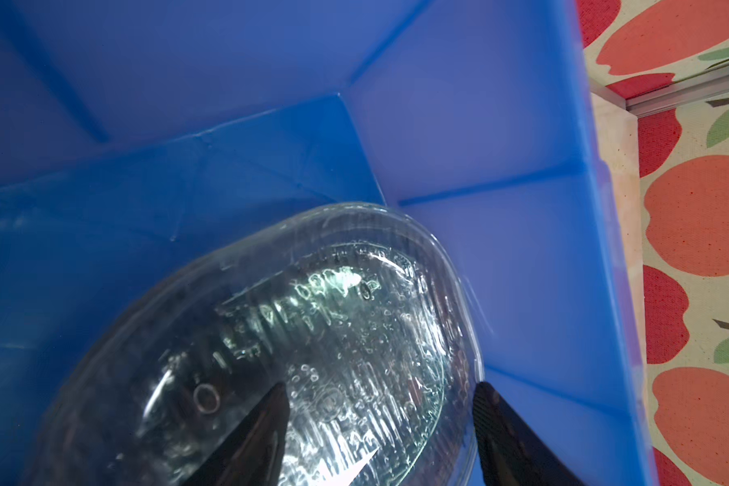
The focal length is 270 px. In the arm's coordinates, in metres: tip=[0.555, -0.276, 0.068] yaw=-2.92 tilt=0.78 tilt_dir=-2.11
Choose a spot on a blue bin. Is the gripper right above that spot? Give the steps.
Blue bin: at (419, 105)
Spot straight below the gripper: (346, 372)
Error right in the image ≈ 0.015 m
Error up in the image ≈ 0.100 m
Image right, in the arm's axes = (cos(yaw), sin(yaw)) = (cos(-2.92), sin(-2.92)) = (-0.976, -0.220)
Image up, in the arm's axes = (-sin(yaw), cos(yaw)) = (0.220, -0.976)
Move = error right · image right + error up · image up = 0.015 · (-0.976, -0.220) + 0.100 · (0.220, -0.976) = (0.007, -0.101) m
New position = tip + move = (0.555, -0.276) + (0.007, -0.101) = (0.562, -0.377) m
Distance to move = √(0.007² + (-0.101)²) = 0.101 m
Lined up (within 0.02 m)? 0.101 ≥ 0.02, so no
